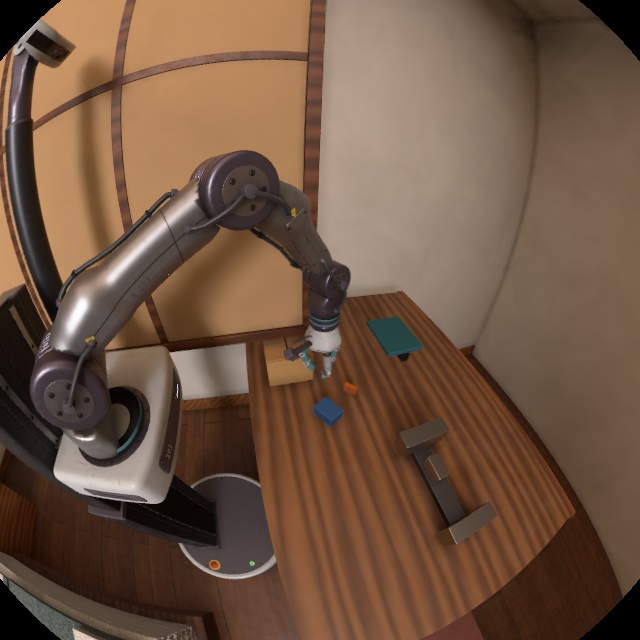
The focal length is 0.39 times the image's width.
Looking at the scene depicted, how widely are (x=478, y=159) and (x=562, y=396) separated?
1.620 metres

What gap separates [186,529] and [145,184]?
0.922 metres

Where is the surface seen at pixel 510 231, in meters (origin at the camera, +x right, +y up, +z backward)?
(1.351, 0.628, -1.317)

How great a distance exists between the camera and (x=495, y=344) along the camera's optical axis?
1.710 meters

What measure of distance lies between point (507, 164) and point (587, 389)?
4.958 ft

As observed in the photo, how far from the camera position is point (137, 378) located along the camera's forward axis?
0.320m

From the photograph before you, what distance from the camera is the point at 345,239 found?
3.593 ft

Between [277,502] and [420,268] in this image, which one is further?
[420,268]

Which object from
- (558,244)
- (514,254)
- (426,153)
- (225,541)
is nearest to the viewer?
(225,541)

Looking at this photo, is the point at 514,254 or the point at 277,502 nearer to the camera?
the point at 277,502

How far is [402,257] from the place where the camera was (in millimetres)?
1231

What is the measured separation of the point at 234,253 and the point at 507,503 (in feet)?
2.797

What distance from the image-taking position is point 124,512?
0.900ft

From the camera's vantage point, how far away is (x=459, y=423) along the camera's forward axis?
0.546 metres

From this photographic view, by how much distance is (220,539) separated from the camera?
674 millimetres

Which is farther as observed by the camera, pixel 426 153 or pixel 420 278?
pixel 420 278

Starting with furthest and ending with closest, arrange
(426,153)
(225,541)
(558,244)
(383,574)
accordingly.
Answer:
(558,244) → (426,153) → (225,541) → (383,574)

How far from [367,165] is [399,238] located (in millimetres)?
407

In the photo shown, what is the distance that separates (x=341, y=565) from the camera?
291 mm

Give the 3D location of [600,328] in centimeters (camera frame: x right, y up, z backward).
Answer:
(167.0, -5.1, -78.5)

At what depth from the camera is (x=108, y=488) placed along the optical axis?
0.178 metres

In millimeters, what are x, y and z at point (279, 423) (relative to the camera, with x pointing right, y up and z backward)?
(-97, -248, -554)

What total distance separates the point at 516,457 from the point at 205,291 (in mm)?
894
